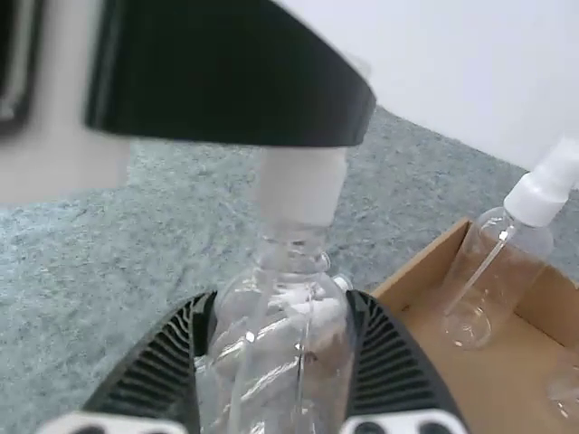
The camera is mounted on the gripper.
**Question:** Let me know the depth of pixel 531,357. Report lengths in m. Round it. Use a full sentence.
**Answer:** Pixel 531,357 is at a depth of 0.28 m.

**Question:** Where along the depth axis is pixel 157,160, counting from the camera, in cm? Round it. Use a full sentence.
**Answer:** Pixel 157,160 lies at roughly 42 cm from the camera.

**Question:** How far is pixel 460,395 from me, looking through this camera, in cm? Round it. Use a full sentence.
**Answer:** From where the picture was taken, pixel 460,395 is about 26 cm away.

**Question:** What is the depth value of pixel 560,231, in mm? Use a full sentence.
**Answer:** The distance from the camera to pixel 560,231 is 386 mm.

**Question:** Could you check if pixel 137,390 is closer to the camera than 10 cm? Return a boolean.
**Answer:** true

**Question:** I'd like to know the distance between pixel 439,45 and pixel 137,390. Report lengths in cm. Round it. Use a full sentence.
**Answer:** The estimated distance from pixel 137,390 to pixel 439,45 is 49 cm.

